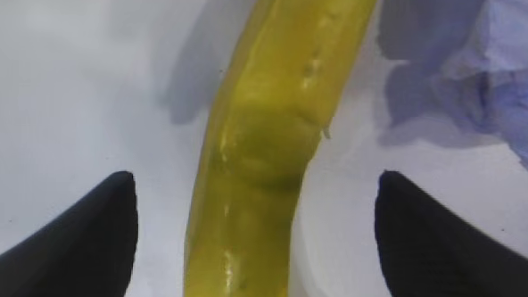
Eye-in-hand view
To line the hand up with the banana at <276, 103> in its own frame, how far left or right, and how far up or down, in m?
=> It's 0.006 m right and 0.026 m up.
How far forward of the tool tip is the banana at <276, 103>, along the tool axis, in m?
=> Close to 0.010 m.
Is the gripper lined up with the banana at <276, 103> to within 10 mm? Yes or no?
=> No.
